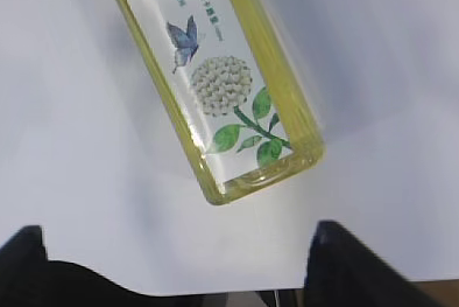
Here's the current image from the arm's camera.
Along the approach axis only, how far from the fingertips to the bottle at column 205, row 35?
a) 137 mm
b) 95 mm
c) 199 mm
a
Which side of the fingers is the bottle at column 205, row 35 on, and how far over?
Right: 16 mm
